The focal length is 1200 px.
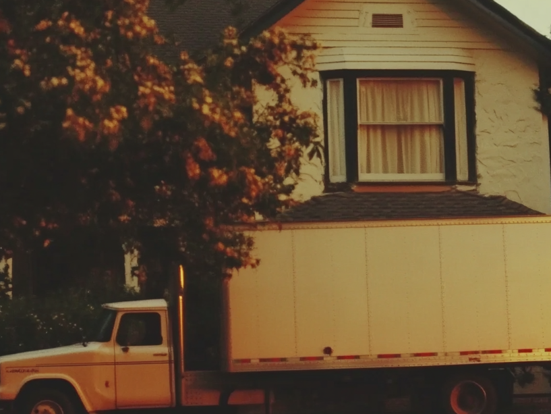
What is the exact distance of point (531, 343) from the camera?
1587cm

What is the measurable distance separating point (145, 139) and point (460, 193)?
35.5 ft

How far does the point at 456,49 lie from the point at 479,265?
18.7 ft

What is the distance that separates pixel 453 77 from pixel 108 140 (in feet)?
39.4

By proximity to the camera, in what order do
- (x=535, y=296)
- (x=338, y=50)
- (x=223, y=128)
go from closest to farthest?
(x=223, y=128) → (x=535, y=296) → (x=338, y=50)

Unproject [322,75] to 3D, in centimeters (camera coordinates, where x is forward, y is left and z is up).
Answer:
(2024, -79, 222)

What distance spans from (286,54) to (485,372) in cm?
679

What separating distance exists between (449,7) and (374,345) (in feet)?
23.7

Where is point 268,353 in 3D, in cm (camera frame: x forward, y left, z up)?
(1585, 9, -193)

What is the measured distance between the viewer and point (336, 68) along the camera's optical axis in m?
20.0

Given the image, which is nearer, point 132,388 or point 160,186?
point 160,186

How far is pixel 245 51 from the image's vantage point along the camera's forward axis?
439 inches

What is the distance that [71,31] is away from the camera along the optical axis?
9623mm

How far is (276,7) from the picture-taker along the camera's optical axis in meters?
19.6

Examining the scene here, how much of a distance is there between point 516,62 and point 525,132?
123 centimetres

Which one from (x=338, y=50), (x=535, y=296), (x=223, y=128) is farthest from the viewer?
(x=338, y=50)

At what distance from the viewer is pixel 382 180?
784 inches

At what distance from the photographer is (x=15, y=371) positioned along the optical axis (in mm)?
15809

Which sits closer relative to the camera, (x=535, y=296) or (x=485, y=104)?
(x=535, y=296)

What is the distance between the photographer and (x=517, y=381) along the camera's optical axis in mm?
16916

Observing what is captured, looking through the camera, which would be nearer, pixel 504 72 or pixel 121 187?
pixel 121 187

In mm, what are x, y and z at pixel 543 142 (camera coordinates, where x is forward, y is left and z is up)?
(20770, -4669, 1129)

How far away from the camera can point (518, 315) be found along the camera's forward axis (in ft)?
52.2
